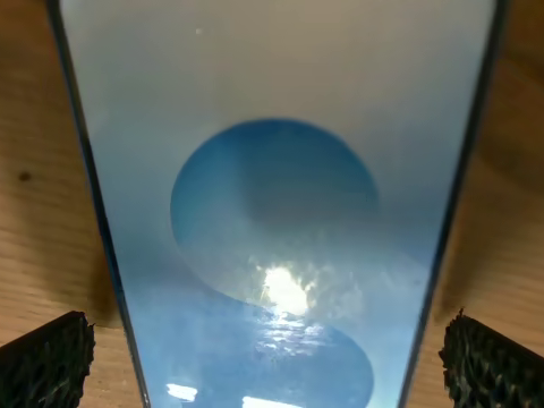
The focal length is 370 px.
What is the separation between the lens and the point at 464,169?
0.267 feet

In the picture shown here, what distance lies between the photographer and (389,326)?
9.2 cm

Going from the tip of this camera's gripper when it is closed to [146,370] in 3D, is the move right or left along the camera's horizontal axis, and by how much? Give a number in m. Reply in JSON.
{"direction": "left", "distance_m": 0.034}

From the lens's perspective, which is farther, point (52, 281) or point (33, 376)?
point (52, 281)

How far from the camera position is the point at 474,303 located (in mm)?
102

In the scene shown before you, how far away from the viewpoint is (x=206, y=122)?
7.2 centimetres

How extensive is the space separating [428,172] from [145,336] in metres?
0.081

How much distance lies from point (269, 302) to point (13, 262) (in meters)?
0.067

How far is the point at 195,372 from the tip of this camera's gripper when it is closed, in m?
0.024

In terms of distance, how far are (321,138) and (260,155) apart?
0.013 metres

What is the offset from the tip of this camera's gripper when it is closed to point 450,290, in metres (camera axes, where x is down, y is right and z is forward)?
(-0.010, 0.050, 0.004)

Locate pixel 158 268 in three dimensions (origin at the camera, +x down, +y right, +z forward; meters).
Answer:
(0.015, -0.027, 0.087)

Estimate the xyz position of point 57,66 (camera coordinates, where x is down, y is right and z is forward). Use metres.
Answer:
(-0.028, -0.043, 0.073)

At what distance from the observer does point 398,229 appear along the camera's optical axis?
0.080 m

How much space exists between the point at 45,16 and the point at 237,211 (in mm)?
53

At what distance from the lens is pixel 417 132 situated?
7.2 cm

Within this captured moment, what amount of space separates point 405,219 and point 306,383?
5.4cm

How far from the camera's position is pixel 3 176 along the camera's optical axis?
83 mm

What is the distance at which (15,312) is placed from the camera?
0.332 feet

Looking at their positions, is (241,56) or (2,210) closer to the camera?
(241,56)

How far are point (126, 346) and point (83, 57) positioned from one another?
0.079 meters

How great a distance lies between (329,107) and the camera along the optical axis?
0.070 meters

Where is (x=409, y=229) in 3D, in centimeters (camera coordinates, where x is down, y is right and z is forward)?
(0.6, 3.0, 8.0)

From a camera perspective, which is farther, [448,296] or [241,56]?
[448,296]
